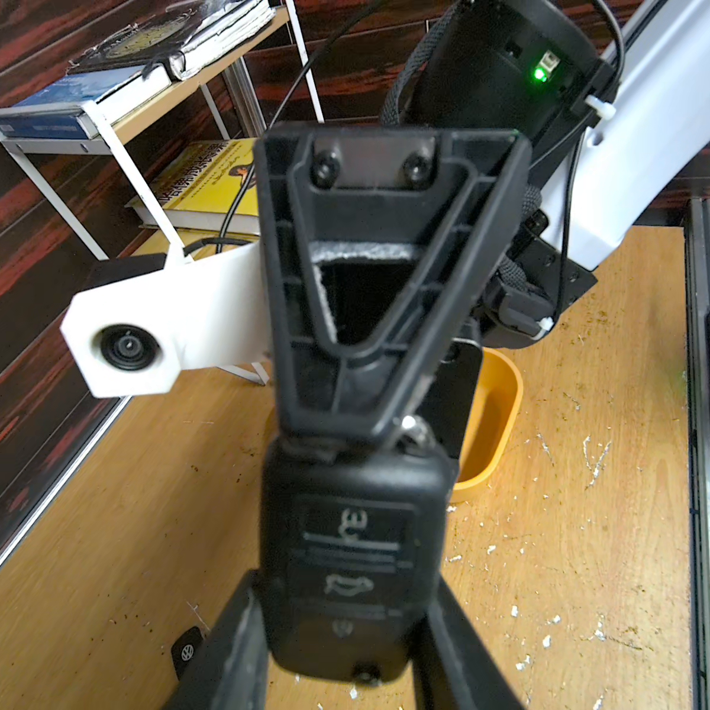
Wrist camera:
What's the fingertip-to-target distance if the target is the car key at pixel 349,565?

27 mm

